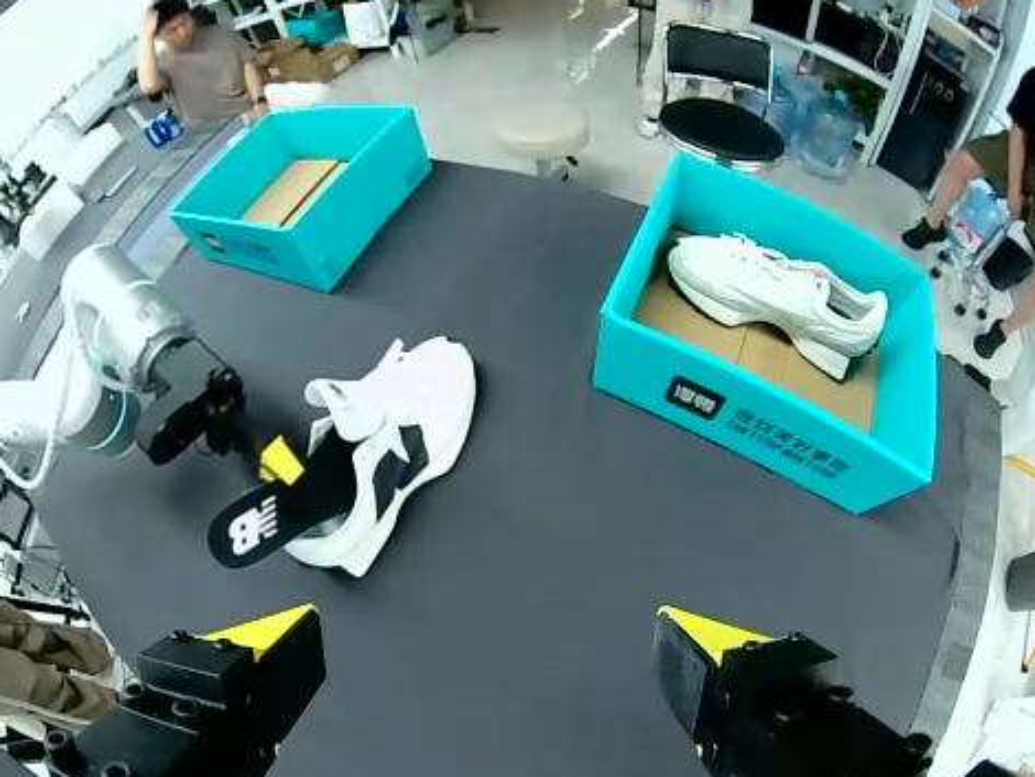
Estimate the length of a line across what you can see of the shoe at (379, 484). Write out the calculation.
True span ≈ 24.7 cm
Opposite edges: (369, 568), (397, 341)
Span in the image = sqrt((397 - 369)^2 + (568 - 341)^2) = 229 px
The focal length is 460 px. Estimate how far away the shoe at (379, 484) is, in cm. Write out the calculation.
Depth = focal length * true span / span in the image = 460 * 24.7 / 229 = 49.6 cm
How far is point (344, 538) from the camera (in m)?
0.431
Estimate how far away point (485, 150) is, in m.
1.814
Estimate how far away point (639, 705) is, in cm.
40.0
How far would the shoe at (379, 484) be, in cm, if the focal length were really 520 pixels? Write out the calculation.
Depth = focal length * true span / span in the image = 520 * 24.7 / 229 = 56.1 cm
